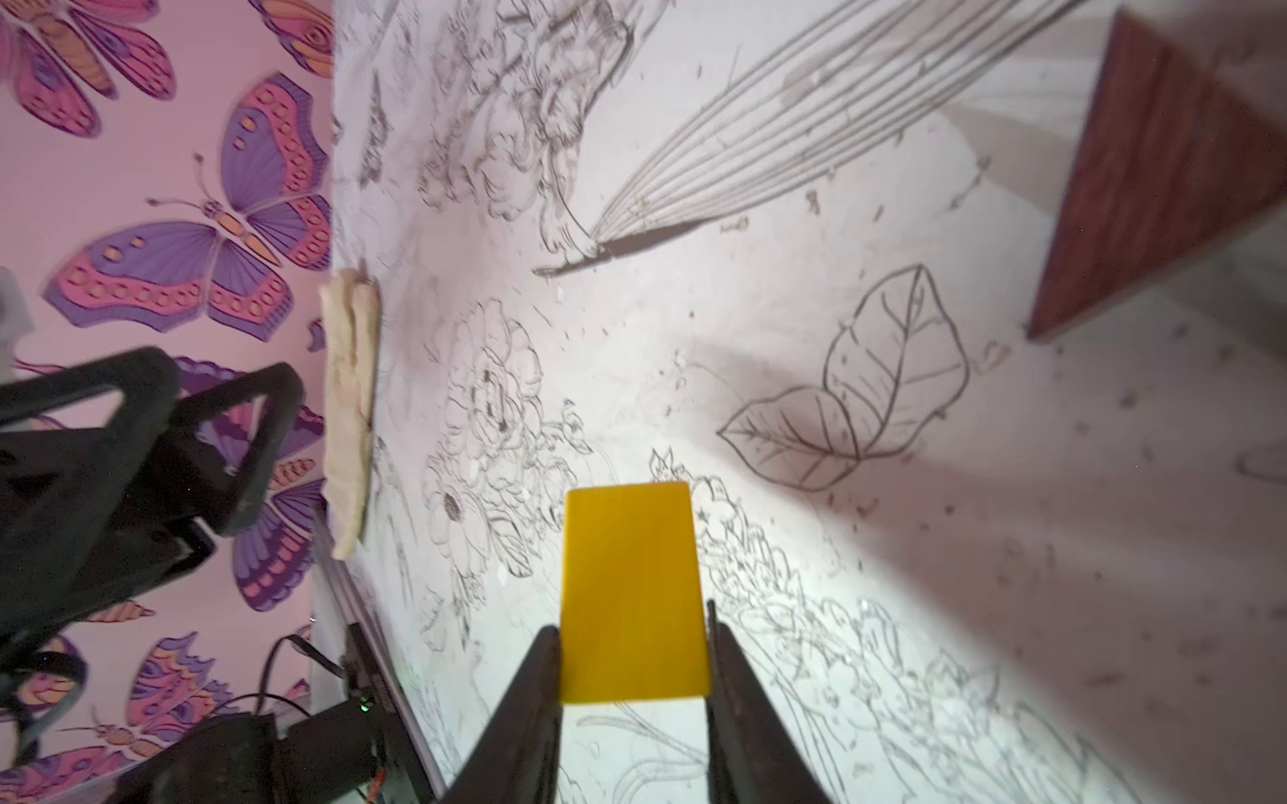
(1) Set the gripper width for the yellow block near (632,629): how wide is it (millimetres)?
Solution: 29 mm
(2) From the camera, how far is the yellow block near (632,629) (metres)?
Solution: 0.090 m
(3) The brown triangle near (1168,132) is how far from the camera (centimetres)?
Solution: 5.6 cm
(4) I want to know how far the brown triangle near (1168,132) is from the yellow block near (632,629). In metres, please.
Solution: 0.105 m
